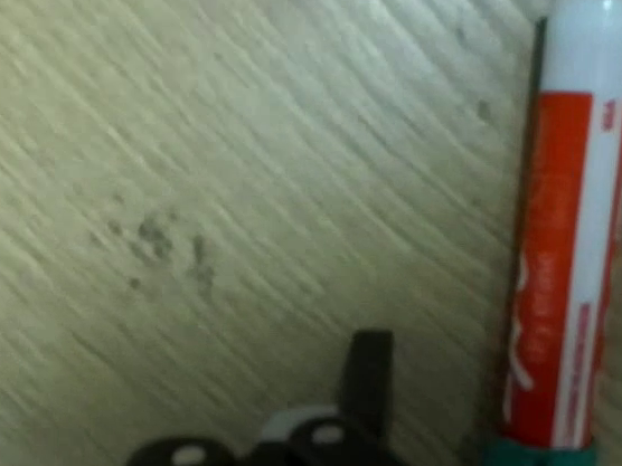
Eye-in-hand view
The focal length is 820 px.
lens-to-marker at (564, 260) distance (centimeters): 15
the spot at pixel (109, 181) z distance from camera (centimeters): 17
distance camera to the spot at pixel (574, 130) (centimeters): 14
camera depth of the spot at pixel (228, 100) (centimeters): 16
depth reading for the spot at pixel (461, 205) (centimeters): 16
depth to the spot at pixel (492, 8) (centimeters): 16
